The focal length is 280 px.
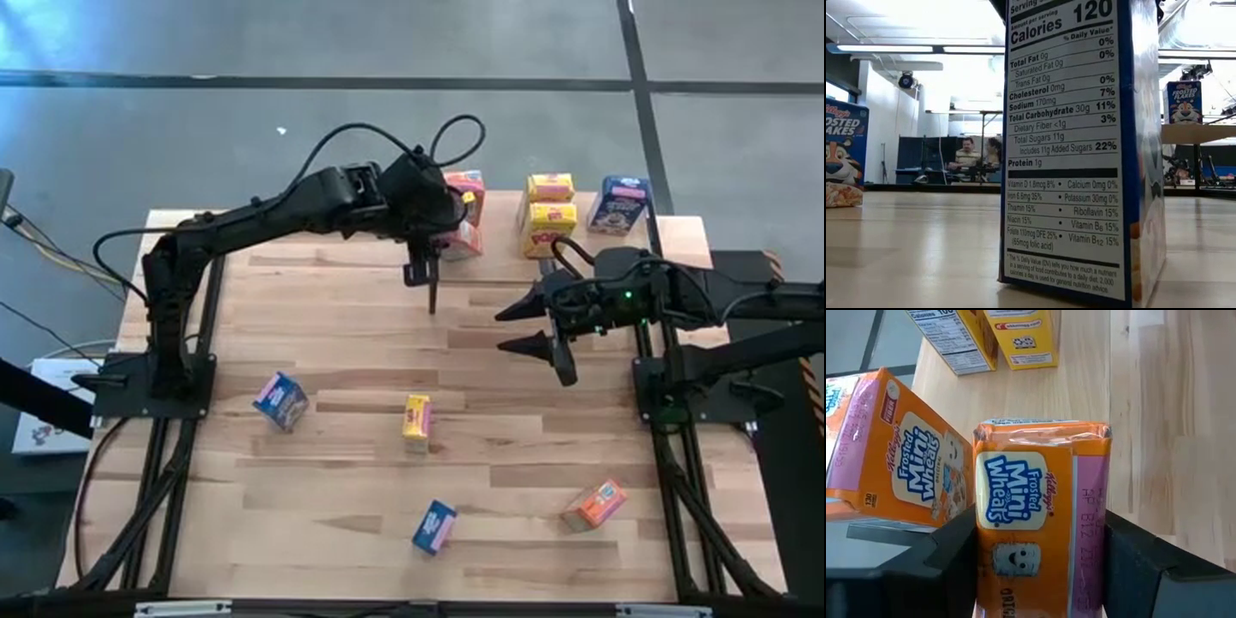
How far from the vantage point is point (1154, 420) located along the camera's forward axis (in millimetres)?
363

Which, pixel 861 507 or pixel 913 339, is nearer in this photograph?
pixel 861 507

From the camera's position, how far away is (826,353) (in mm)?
1947

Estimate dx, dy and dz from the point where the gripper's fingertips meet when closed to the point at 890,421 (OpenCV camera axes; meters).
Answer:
(-0.073, -0.041, 0.023)

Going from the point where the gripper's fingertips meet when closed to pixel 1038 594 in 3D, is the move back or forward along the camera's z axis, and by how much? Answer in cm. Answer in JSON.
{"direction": "back", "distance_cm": 2.8}

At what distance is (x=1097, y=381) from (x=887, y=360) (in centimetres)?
193.1

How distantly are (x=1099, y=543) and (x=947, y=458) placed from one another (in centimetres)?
13.3

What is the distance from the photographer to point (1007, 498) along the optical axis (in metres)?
0.078

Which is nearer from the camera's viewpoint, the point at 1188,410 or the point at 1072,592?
the point at 1072,592

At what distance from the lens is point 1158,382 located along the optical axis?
377 millimetres

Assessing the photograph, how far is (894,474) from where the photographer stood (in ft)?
0.441

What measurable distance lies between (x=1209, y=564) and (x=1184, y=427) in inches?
13.03

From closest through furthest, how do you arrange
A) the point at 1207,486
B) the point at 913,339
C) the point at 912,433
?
the point at 912,433 < the point at 1207,486 < the point at 913,339

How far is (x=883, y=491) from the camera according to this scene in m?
0.126

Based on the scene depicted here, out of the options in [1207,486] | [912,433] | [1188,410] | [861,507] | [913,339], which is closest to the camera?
[861,507]

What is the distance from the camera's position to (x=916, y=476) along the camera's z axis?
0.152 meters

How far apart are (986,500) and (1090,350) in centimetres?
20.7

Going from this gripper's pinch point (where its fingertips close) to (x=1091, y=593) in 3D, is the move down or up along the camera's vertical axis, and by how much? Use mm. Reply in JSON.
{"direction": "down", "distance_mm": 19}

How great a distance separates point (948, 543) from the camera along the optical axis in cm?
6.9

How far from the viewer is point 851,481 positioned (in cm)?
11.1

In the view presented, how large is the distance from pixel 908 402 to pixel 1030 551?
0.112 meters

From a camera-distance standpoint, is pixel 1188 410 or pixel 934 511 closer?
pixel 934 511

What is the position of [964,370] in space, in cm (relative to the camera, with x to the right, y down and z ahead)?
(-6.3, -8.8, 25.7)

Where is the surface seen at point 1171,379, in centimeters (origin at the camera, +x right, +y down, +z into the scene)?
(18.3, -11.0, 37.3)

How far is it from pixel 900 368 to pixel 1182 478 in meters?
1.819

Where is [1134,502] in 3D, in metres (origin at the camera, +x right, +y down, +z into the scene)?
(0.123, 0.047, 0.339)

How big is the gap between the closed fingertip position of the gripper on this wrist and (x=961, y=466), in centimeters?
11.5
